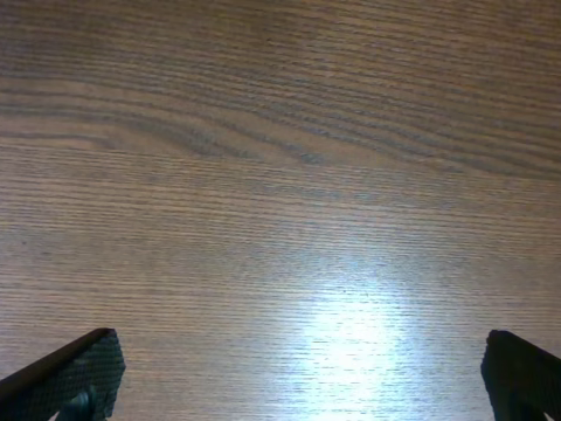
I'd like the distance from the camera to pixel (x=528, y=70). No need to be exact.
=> I'd estimate 18 centimeters.
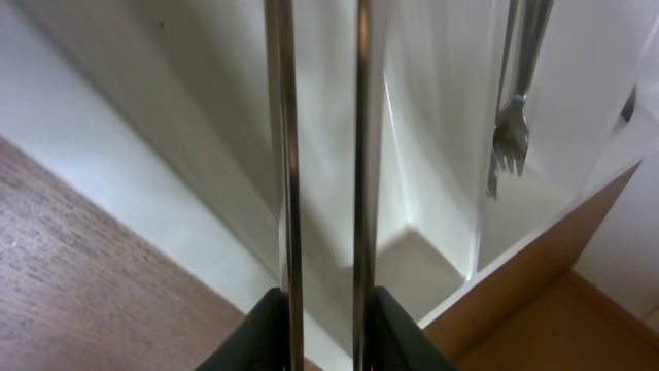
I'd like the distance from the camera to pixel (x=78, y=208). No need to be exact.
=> I'd estimate 12 centimeters.
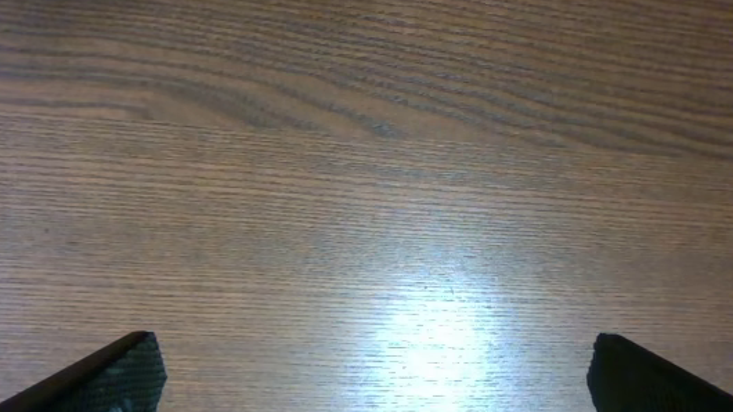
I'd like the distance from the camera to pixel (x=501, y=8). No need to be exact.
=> I'd estimate 18 centimeters.
